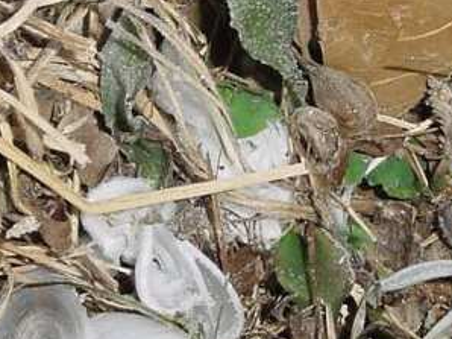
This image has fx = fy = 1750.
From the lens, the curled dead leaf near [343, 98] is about 16.4 inches away.
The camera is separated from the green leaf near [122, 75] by 16.1 inches.
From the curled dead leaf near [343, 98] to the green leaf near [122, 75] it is 2.1 inches.
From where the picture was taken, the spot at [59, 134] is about 15.9 inches away.
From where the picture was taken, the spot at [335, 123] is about 16.4 inches away.
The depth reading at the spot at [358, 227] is 16.7 inches.
